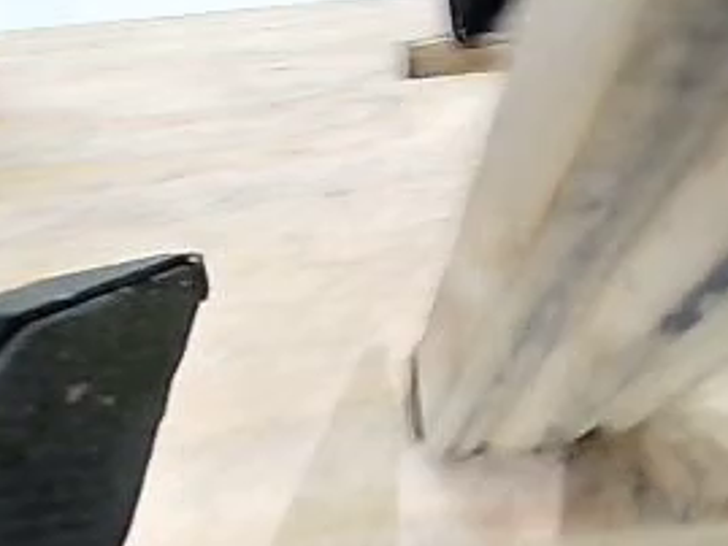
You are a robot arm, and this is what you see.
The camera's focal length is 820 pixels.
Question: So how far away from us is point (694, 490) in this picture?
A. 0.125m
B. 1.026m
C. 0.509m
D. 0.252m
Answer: A

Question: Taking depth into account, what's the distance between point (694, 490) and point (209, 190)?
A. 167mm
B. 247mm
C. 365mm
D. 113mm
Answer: D

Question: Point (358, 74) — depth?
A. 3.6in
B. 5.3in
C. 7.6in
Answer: C

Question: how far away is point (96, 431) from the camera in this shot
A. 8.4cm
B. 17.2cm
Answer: A

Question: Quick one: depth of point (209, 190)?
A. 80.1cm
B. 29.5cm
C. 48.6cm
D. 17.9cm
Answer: D

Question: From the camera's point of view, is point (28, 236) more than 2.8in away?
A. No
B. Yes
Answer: B

